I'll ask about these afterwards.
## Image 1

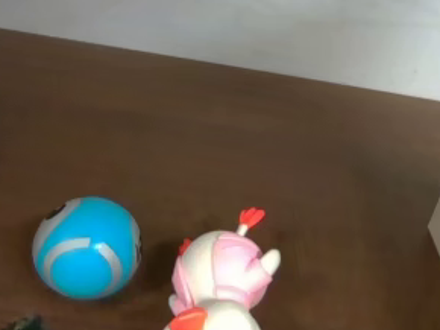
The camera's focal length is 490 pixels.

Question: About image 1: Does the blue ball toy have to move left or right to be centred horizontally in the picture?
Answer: Right

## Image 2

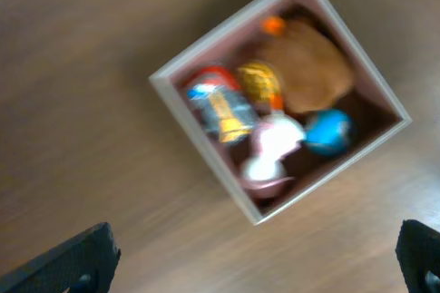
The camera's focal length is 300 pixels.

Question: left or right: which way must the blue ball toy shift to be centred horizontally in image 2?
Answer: Left

